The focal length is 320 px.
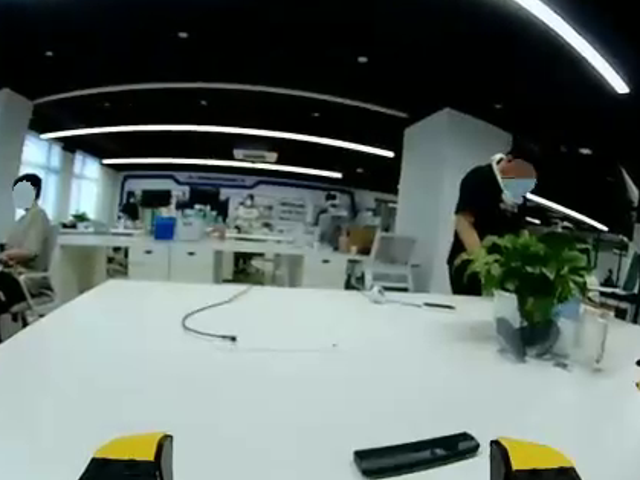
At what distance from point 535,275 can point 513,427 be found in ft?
1.423

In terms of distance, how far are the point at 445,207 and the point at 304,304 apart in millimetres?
2390

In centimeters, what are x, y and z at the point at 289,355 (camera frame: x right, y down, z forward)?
(-5.6, 20.6, 55.4)

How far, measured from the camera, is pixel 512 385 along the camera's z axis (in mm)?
455

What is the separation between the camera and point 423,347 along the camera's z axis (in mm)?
643

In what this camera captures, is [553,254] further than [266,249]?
No

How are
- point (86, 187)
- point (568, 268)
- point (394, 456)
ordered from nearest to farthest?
point (394, 456) → point (568, 268) → point (86, 187)

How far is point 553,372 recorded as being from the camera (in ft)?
1.652

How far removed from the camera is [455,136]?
116.97 inches

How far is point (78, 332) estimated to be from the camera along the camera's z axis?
0.502m

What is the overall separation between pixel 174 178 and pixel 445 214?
4067mm

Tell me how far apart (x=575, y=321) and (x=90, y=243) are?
294.5cm

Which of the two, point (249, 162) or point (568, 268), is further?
point (249, 162)

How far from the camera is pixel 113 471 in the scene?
0.063 m

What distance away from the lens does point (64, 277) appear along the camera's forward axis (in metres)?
2.104

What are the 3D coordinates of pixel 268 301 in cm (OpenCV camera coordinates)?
(-15.4, 18.0, 93.3)

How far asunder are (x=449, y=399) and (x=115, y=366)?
1.729 feet

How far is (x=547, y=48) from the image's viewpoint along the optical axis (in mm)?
1656

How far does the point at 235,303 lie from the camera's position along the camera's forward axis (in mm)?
884

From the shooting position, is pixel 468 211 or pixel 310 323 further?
pixel 468 211

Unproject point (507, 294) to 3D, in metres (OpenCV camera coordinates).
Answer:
(0.479, 0.127, 0.719)

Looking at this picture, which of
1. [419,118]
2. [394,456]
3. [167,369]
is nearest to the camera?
[394,456]

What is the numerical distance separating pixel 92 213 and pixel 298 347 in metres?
5.000
